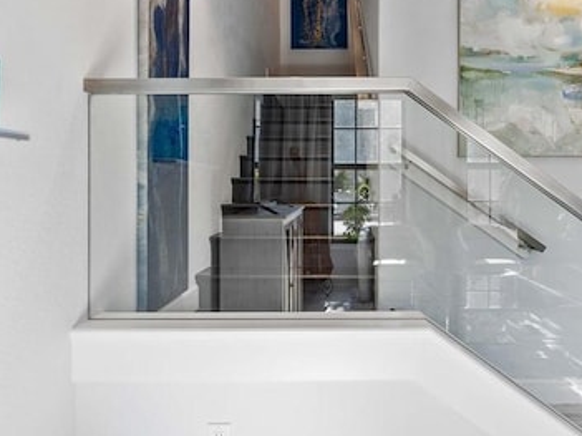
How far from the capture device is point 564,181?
2.93 meters

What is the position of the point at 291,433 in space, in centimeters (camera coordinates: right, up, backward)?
(1, -71, -190)

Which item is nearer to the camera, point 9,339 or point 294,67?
point 9,339

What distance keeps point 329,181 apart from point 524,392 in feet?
3.25

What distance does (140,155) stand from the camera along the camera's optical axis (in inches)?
81.2

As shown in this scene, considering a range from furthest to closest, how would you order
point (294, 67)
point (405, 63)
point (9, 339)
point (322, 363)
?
point (294, 67)
point (405, 63)
point (322, 363)
point (9, 339)

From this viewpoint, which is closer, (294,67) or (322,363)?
(322,363)

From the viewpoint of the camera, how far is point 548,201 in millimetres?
1826

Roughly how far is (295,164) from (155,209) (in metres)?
0.55

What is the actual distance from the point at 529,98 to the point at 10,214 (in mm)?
2526

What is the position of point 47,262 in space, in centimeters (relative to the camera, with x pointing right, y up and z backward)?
(-68, -12, -170)

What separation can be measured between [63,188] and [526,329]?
173 cm

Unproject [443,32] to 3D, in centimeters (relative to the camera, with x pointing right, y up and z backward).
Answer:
(86, 104, -294)

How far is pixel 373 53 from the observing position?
3589mm

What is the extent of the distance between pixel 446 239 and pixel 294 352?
0.67m

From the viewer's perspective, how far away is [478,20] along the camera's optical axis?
2.88m

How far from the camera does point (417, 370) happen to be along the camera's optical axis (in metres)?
1.82

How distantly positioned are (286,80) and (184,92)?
0.35m

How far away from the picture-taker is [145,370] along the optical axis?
1.91 meters

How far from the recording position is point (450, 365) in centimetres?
180

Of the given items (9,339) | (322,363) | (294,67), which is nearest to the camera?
(9,339)

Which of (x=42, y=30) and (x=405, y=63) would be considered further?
(x=405, y=63)

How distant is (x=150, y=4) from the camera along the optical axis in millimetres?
2298
